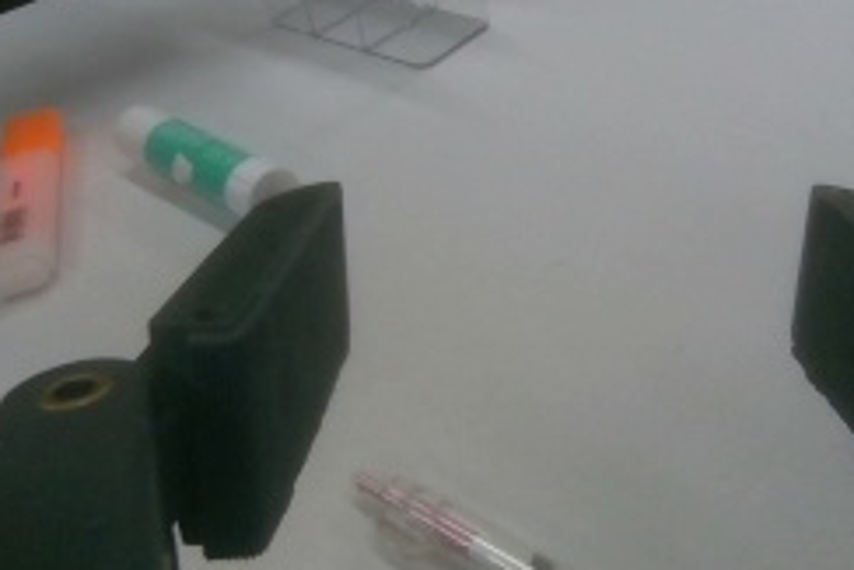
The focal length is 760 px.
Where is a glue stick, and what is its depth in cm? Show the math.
Pixel: (208, 166)
Edge pixels: (190, 187), (214, 136)
Span in pixels = √((214 - 190)² + (187 - 136)²) = 56 px
Real span ≈ 2.2 cm
Depth = focal length · real span / span in pixels = 760 · 2.2 / 56 = 29.9 cm
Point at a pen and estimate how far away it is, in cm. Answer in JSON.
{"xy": [407, 508], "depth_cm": 19.8}
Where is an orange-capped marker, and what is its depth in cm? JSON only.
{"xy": [15, 264], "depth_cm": 28.0}
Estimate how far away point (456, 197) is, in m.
0.306
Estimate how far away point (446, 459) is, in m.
0.213
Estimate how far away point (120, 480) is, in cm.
5.2
